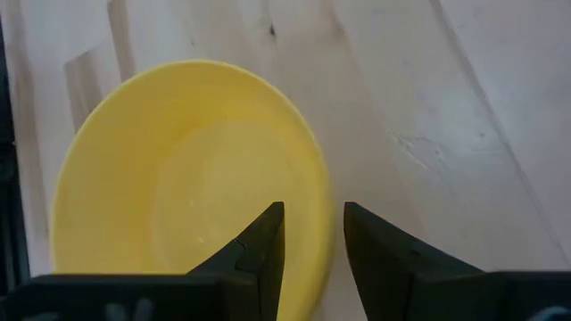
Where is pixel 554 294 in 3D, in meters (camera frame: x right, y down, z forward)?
(0.033, 0.017, 0.036)

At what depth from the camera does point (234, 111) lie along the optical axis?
134mm

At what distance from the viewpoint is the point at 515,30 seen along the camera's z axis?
0.121m

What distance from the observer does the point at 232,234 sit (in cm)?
14.2

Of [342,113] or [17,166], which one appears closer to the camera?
[342,113]

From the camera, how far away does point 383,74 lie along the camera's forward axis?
13.5 cm

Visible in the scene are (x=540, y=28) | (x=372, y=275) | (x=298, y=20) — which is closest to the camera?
(x=372, y=275)

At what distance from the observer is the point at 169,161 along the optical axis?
14.9cm

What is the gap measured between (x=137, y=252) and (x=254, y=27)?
0.130 metres

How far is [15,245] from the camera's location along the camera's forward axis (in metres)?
0.190

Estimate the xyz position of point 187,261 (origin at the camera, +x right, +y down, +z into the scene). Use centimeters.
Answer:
(-5.0, 5.0, 14.5)

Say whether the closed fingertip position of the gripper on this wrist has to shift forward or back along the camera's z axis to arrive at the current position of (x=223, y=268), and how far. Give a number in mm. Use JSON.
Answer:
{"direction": "back", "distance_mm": 50}

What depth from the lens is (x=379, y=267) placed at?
73mm

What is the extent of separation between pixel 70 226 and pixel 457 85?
176 mm

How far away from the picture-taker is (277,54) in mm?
152

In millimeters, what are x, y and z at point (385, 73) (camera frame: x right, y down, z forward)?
(46, -42, 135)

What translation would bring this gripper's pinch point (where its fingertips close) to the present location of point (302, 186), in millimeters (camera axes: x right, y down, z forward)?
(-3, -8, 20)

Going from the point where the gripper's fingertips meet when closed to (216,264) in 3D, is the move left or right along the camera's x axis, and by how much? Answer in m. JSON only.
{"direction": "left", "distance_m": 0.026}

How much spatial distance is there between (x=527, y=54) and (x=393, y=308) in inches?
4.75

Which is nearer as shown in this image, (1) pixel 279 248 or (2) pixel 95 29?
(1) pixel 279 248

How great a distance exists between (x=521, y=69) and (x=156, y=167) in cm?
17.0

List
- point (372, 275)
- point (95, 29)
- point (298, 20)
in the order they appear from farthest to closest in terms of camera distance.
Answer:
point (95, 29) → point (298, 20) → point (372, 275)

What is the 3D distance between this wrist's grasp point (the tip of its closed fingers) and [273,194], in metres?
0.033

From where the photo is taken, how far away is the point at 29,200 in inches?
7.52

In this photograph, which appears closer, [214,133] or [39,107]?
[214,133]

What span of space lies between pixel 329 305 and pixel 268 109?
9.1cm

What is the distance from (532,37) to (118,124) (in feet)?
0.587
